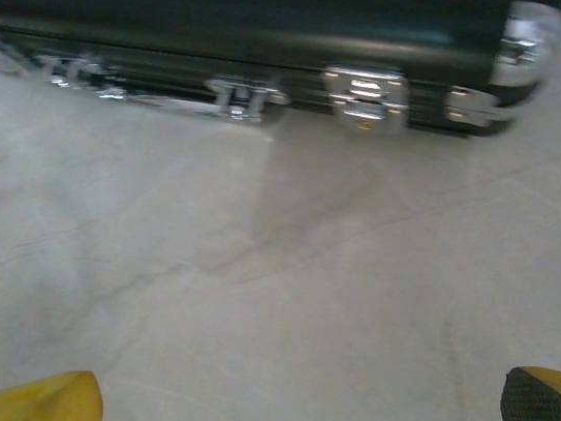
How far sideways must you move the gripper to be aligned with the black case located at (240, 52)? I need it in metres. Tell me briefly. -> 0.021 m to the left or so.
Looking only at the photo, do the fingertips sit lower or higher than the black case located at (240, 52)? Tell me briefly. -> The fingertips are lower in the photo.
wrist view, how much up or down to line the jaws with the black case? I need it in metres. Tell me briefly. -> 0.069 m up in the tool frame.
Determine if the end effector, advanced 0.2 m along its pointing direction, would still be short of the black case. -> No
